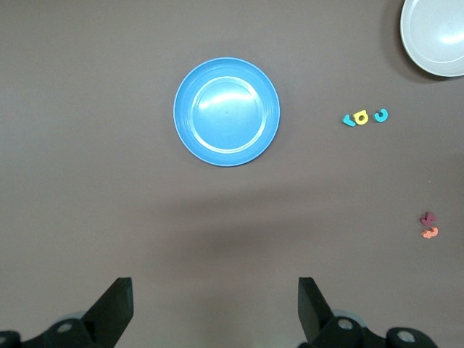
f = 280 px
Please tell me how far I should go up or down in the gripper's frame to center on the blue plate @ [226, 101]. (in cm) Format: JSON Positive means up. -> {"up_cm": 17.2}
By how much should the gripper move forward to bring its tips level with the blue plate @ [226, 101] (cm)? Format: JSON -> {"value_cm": 38.8}
